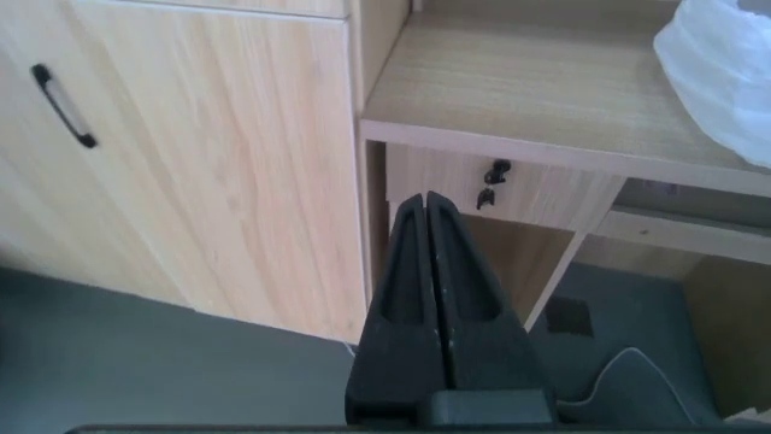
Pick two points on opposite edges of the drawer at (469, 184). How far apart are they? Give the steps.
Actual size: about 29.9 cm
Edges: (387, 173), (610, 205)
Apparent size = sqrt((610 - 387)^2 + (205 - 173)^2) = 225 px
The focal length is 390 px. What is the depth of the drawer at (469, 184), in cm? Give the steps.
Distance from the camera = focal length * actual size / apparent size = 390 * 29.9 / 225 = 51.8 cm
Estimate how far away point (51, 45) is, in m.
0.479
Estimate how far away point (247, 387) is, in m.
0.922
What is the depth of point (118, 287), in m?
0.984
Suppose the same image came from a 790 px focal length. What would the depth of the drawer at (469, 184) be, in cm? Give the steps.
Distance from the camera = focal length * actual size / apparent size = 790 * 29.9 / 225 = 105.0 cm
